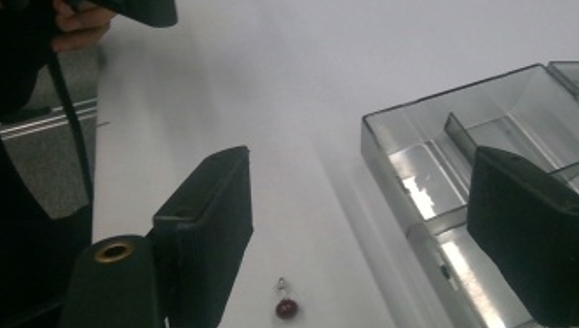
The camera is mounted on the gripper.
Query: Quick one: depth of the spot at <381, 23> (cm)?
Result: Depth: 32.6 centimetres.
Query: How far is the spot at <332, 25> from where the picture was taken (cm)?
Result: Maybe 32.9 centimetres.
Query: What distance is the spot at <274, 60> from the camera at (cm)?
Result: Roughly 30.8 centimetres.
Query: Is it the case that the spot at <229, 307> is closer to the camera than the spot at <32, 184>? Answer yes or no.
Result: Yes.
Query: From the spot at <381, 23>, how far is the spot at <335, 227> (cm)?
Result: The distance is about 20.0 centimetres.
